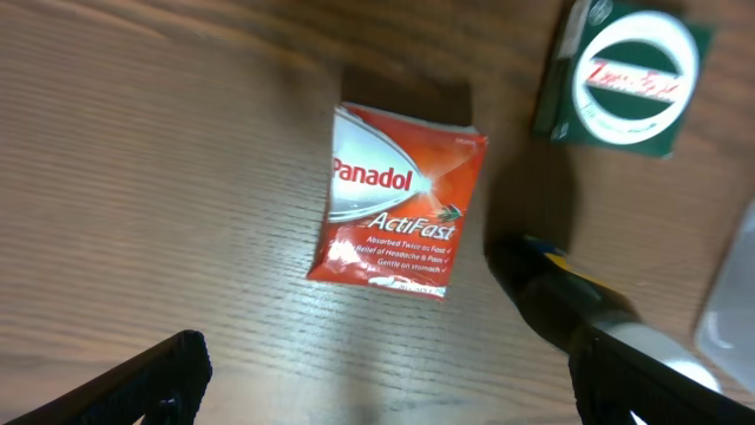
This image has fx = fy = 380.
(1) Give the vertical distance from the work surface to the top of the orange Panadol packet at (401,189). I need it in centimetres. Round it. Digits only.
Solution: 4
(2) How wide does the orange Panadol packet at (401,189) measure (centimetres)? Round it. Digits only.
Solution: 6
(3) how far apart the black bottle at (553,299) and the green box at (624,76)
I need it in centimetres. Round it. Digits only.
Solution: 11
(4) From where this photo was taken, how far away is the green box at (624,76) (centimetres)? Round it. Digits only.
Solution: 18
